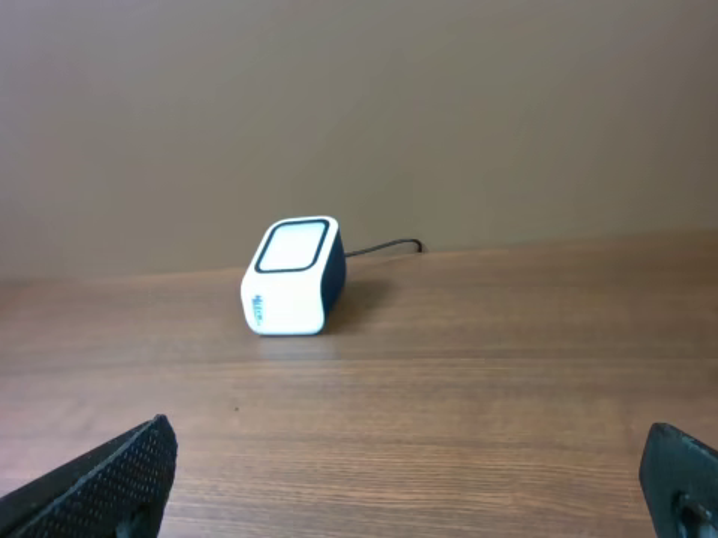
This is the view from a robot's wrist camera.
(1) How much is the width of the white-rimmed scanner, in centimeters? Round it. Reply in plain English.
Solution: About 10 cm.
